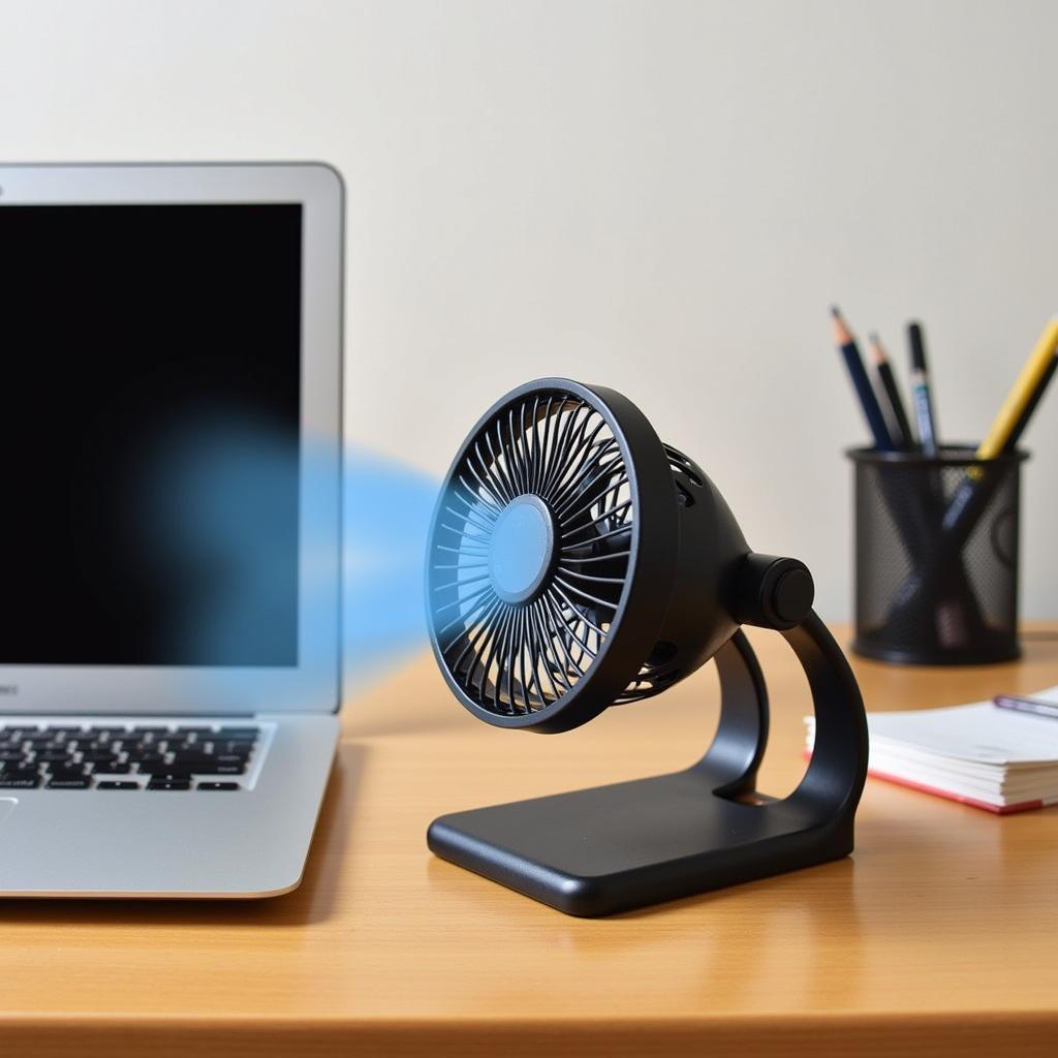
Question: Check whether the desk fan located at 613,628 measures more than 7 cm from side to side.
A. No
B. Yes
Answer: B.

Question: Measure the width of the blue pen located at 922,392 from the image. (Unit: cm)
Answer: 1.0 cm

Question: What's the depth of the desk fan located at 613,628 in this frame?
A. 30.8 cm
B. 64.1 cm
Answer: B.

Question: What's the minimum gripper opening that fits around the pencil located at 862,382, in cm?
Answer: 0.9 cm

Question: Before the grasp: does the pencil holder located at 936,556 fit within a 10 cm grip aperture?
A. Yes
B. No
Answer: A.

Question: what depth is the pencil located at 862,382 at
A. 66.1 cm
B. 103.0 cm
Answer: B.

